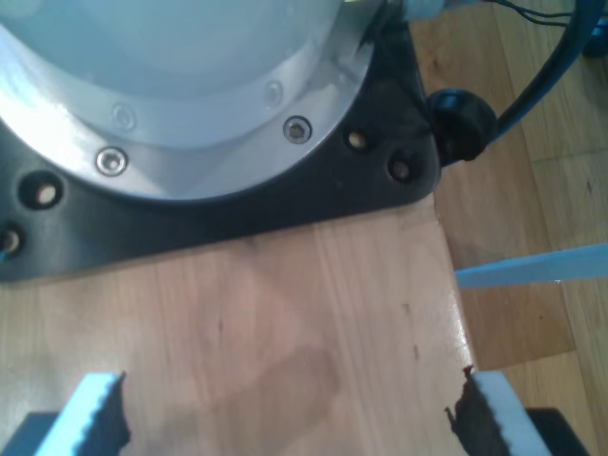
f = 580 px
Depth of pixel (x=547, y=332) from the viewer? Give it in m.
1.048 m
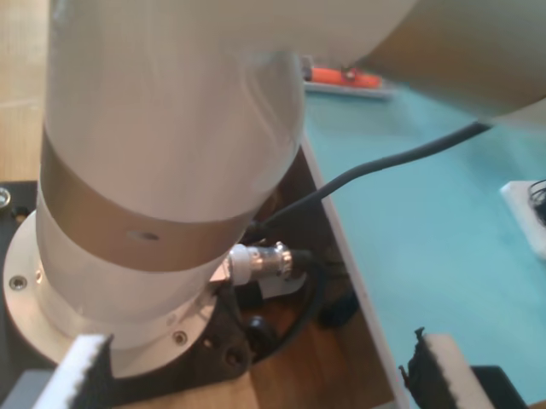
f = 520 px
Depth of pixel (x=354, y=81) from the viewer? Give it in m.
0.481 m
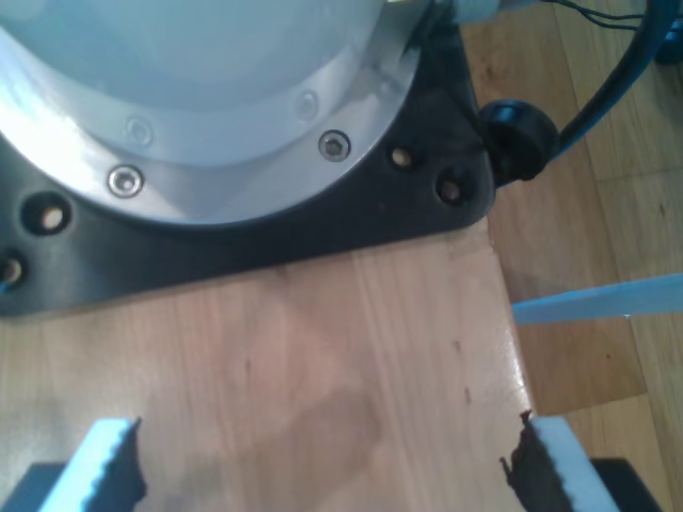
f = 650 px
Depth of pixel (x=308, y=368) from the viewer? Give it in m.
0.182 m
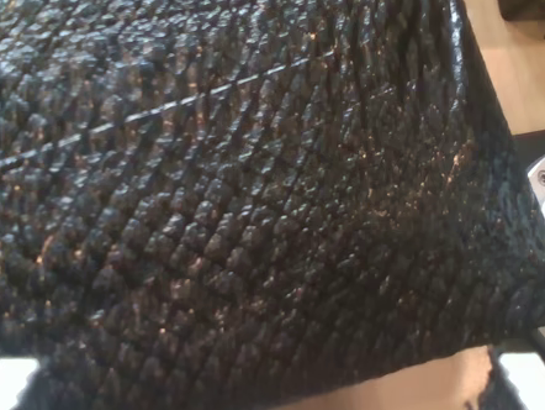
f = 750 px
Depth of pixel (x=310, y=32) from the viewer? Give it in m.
0.286 m
